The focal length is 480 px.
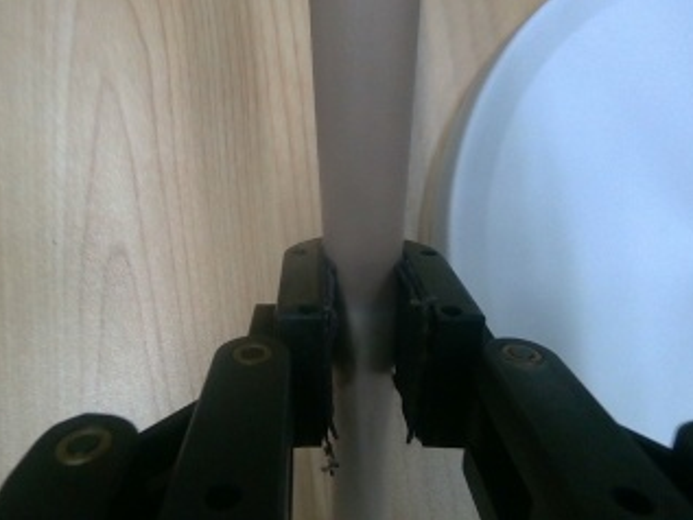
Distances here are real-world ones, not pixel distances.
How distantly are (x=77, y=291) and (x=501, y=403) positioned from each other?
119 mm

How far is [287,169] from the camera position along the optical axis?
0.145 metres

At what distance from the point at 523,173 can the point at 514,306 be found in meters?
0.041

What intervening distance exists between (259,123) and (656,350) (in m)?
0.144

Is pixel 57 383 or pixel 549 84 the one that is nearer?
pixel 57 383

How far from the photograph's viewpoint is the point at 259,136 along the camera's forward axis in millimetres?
144

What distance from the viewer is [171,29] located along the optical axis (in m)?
0.140

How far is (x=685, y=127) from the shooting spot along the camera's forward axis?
0.526 feet

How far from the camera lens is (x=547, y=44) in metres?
0.151

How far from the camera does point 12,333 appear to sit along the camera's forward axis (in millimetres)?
128

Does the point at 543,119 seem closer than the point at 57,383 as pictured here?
No

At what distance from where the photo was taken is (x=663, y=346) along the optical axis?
0.158 meters

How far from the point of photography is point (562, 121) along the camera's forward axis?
0.501 ft

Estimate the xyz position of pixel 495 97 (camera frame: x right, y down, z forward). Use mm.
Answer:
(45, -49, 147)

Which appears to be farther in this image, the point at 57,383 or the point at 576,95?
the point at 576,95

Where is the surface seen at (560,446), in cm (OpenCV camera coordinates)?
(2.4, 2.1, 5.5)

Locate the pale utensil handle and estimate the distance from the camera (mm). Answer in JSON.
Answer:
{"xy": [363, 140], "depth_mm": 76}

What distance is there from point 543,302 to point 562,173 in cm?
4.1
